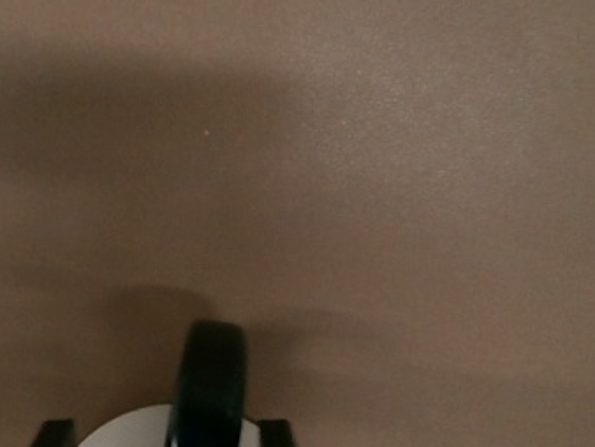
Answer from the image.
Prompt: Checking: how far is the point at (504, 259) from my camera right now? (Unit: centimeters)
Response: Around 21.7 cm

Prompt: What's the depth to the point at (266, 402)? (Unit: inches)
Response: Around 8.6 in

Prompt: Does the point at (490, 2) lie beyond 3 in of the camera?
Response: Yes

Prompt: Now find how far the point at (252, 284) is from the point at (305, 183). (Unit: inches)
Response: Around 1.4 in

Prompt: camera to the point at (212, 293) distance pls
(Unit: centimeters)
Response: Around 21.2 cm

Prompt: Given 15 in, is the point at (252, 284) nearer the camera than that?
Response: Yes

